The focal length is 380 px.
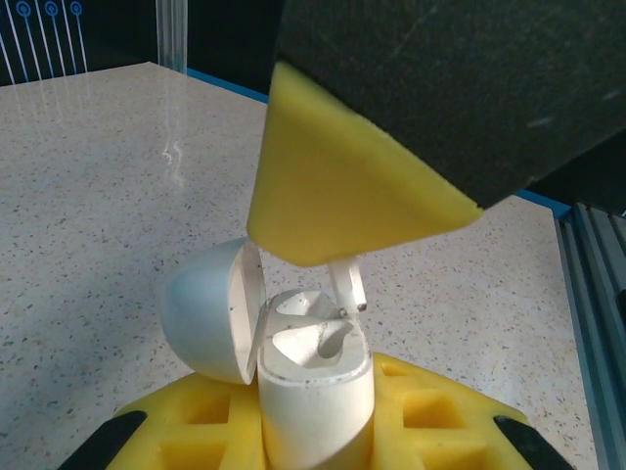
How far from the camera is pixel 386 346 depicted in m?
0.274

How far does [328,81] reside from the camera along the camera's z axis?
0.047m

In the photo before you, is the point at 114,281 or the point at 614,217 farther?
the point at 614,217

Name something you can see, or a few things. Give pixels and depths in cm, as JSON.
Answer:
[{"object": "white charging case", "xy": [315, 392], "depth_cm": 5.7}]

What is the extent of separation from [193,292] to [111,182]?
35.8 cm

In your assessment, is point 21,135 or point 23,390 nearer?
point 23,390

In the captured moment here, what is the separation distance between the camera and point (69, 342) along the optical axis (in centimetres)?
22.8

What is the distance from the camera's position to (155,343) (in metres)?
0.239

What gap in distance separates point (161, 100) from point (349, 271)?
1.860ft

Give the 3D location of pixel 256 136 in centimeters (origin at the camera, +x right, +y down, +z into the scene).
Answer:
(-7.6, -13.2, 51.6)

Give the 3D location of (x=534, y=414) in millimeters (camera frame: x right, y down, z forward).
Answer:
(148, 120, 251)

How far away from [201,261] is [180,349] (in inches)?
0.61

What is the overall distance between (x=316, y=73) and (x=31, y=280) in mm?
291

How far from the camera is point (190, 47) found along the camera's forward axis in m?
0.707

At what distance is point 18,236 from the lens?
0.944ft

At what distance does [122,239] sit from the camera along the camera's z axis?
12.11 inches

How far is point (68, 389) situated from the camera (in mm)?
206

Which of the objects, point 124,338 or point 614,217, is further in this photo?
point 614,217
